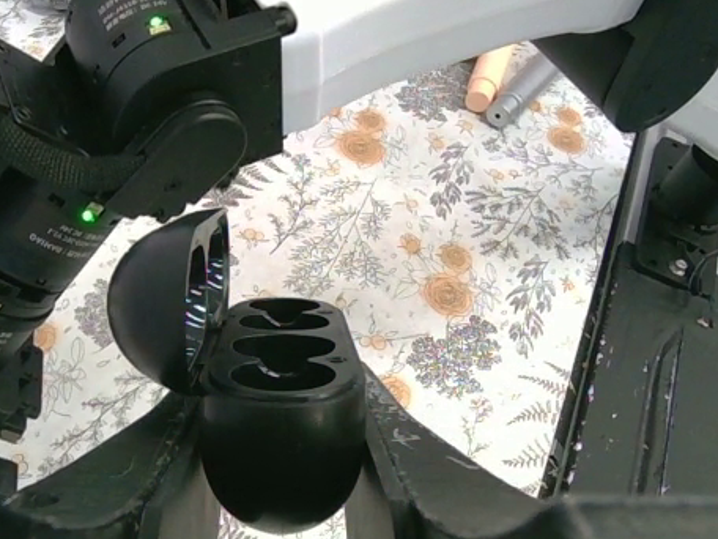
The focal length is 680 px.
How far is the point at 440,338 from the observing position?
520mm

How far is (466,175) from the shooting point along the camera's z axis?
642 mm

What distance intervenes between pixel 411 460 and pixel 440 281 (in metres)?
0.47

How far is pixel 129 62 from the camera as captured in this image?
218mm

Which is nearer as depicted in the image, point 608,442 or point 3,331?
point 3,331

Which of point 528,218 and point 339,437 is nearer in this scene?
point 339,437

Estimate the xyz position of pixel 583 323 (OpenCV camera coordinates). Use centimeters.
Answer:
(17.8, 4.4, 56.2)

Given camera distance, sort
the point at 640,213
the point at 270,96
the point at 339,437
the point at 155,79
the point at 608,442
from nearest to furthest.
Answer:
the point at 339,437 < the point at 155,79 < the point at 270,96 < the point at 608,442 < the point at 640,213

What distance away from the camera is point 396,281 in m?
0.54

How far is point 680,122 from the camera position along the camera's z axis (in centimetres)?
46.7

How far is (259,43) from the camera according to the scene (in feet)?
0.73

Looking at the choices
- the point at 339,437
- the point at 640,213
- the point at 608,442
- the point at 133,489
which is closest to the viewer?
the point at 133,489

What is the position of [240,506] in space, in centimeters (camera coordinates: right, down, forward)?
(-1.3, 2.5, 6.9)

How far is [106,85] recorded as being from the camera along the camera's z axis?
222 millimetres

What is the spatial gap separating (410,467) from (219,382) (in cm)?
3.1

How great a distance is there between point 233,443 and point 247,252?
0.44 meters

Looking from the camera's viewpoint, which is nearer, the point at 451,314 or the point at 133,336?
the point at 133,336

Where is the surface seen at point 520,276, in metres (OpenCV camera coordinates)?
(0.132, 0.006, 0.578)

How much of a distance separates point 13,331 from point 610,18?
0.29m

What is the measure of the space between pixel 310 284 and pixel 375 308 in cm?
5.3

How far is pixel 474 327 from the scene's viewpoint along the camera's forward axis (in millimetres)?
535

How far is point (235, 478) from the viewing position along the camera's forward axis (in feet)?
0.26

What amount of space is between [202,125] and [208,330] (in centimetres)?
12.5
